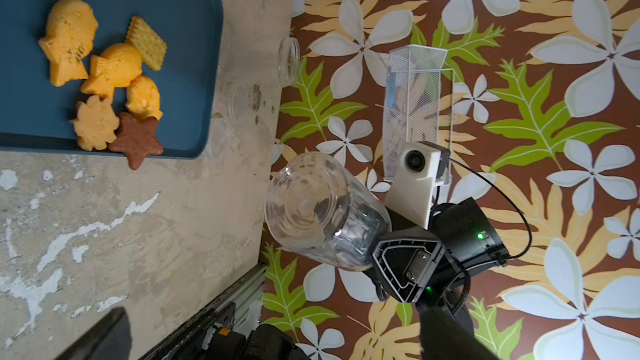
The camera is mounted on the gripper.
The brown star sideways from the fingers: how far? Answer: Left by 13.5 centimetres
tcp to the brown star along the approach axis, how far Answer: 19.9 centimetres
